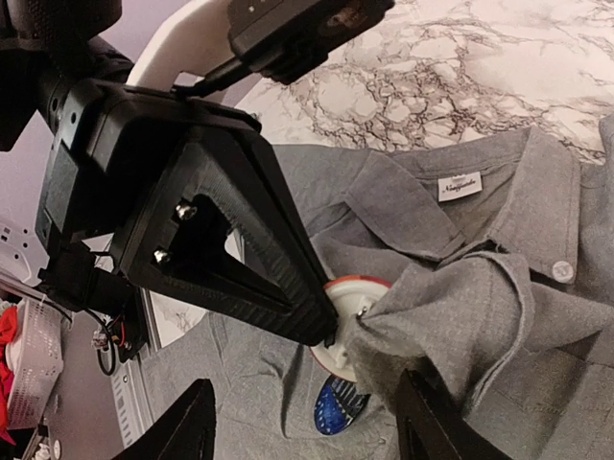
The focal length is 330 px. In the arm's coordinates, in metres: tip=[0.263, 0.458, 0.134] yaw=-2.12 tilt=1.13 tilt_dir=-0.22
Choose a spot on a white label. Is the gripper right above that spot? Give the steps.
White label: at (455, 187)
Where the gripper would land: (415, 398)
Error right in the picture ≈ 0.057 m
Error up in the picture ≈ 0.133 m
Picture right, in the arm's axes = (cos(yaw), sin(yaw)) = (cos(-2.12), sin(-2.12)) = (-0.522, -0.853)
Picture up, in the arm's axes = (-sin(yaw), cos(yaw)) = (0.853, -0.522)
Move = error right × picture right + error up × picture up = 0.057 × (-0.522, -0.853) + 0.133 × (0.853, -0.522) = (0.084, -0.118) m
Target = tip + move = (0.263, 0.458) + (0.084, -0.118) = (0.347, 0.340) m
Length of the move = √(0.084² + (-0.118)²) = 0.145 m
Lined up (within 0.02 m)? 0.145 ≥ 0.02, so no
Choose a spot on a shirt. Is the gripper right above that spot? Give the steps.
Shirt: at (500, 270)
Where the gripper would land: (415, 398)
Error right in the picture ≈ 0.065 m
Error up in the picture ≈ 0.032 m
Picture right, in the arm's axes = (cos(yaw), sin(yaw)) = (cos(-2.12), sin(-2.12)) = (-0.522, -0.853)
Picture up, in the arm's axes = (-sin(yaw), cos(yaw)) = (0.853, -0.522)
Move = error right × picture right + error up × picture up = 0.065 × (-0.522, -0.853) + 0.032 × (0.853, -0.522) = (-0.007, -0.072) m
Target = tip + move = (0.263, 0.458) + (-0.007, -0.072) = (0.256, 0.386) m
Length of the move = √((-0.007)² + (-0.072)²) = 0.072 m
Lined up (within 0.02 m)? 0.072 ≥ 0.02, so no
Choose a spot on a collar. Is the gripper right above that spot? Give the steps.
Collar: at (535, 224)
Where the gripper would land: (415, 398)
Error right in the picture ≈ 0.096 m
Error up in the picture ≈ 0.075 m
Picture right, in the arm's axes = (cos(yaw), sin(yaw)) = (cos(-2.12), sin(-2.12)) = (-0.522, -0.853)
Picture up, in the arm's axes = (-sin(yaw), cos(yaw)) = (0.853, -0.522)
Move = error right × picture right + error up × picture up = 0.096 × (-0.522, -0.853) + 0.075 × (0.853, -0.522) = (0.014, -0.121) m
Target = tip + move = (0.263, 0.458) + (0.014, -0.121) = (0.277, 0.337) m
Length of the move = √(0.014² + (-0.121)²) = 0.122 m
Lined up (within 0.02 m)? 0.122 ≥ 0.02, so no
